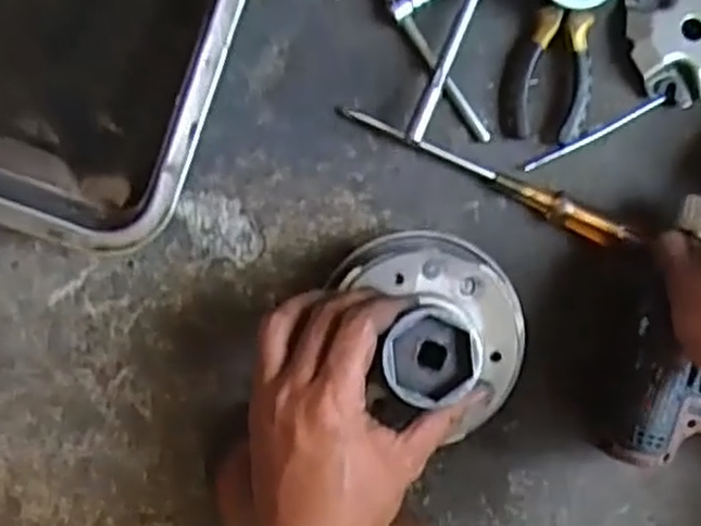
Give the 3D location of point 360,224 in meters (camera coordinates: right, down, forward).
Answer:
(0.010, -0.025, 0.535)

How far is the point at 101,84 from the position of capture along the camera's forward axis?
540mm

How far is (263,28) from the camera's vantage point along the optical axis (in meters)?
0.537

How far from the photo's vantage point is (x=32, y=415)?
541mm

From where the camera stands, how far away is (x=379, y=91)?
530mm

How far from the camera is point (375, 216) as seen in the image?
21.10 inches

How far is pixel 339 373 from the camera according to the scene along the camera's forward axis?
389 mm

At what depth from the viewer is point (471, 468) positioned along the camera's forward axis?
1.765 ft

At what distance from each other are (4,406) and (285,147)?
0.806 feet

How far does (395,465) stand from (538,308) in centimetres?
18.3

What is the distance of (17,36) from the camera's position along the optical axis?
0.536m

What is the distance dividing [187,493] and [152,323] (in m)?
0.116

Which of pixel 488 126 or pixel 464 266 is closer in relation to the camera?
pixel 464 266

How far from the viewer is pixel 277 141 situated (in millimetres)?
539

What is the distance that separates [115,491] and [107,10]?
31.1cm

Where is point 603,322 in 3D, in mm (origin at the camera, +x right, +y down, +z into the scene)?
(168, 39, 503)

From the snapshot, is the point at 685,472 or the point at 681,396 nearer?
the point at 681,396

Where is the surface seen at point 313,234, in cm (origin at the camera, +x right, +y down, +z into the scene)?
(-2.1, -1.8, 53.6)

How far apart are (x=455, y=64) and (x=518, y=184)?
92 millimetres

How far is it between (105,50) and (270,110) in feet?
0.350
